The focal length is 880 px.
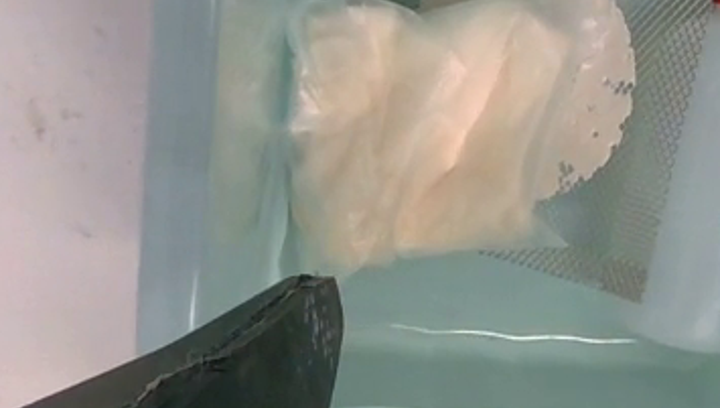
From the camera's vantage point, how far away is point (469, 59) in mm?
271

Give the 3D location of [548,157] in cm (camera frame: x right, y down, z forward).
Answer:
(6.1, -1.5, 28.0)

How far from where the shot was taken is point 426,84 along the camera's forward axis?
0.271m

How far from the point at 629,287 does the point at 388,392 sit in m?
0.092

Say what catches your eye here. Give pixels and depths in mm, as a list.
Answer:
- crumpled pale wad (412, 126): 273 mm

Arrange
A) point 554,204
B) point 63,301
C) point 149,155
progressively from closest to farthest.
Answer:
point 149,155, point 554,204, point 63,301

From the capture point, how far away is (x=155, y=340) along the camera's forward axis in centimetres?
18.1

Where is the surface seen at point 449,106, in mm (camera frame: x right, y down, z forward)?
(28, -30, 273)

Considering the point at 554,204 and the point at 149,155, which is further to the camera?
the point at 554,204

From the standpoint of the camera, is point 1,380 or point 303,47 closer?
point 303,47

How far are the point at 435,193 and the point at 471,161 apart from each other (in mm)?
15

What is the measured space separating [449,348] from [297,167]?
0.104 m

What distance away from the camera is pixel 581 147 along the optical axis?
28.1 cm

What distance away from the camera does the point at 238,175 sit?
205 mm

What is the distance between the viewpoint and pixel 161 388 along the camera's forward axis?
0.101m

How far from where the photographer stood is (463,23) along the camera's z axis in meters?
0.272

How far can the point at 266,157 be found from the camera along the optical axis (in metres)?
0.255
